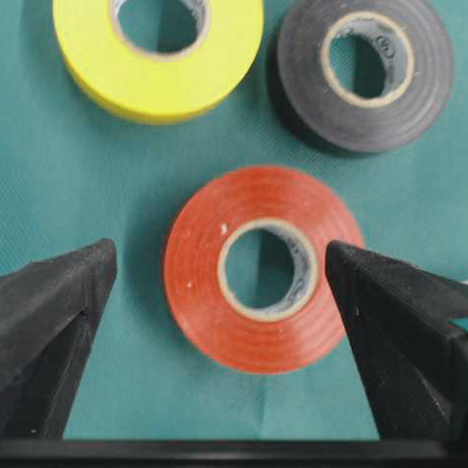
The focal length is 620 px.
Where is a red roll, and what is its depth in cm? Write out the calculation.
Position in the image: (277, 338)
Edges: (239, 370), (280, 168)
Apparent size = √((280 - 239)² + (370 - 168)²) = 206 px
True size ≈ 7.3 cm
Distance = focal length × true size / apparent size = 620 × 7.3 / 206 = 22.0 cm
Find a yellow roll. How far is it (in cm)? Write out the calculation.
Position in the image: (145, 87)
Edges: (65, 61), (252, 61)
Apparent size = 252 - 65 = 187 px
True size ≈ 6.6 cm
Distance = focal length × true size / apparent size = 620 × 6.6 / 187 = 21.9 cm
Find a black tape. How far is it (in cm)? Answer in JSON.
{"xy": [376, 126], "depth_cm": 23.3}
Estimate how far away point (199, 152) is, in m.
0.238
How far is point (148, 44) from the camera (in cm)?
23.7
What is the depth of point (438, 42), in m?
0.239
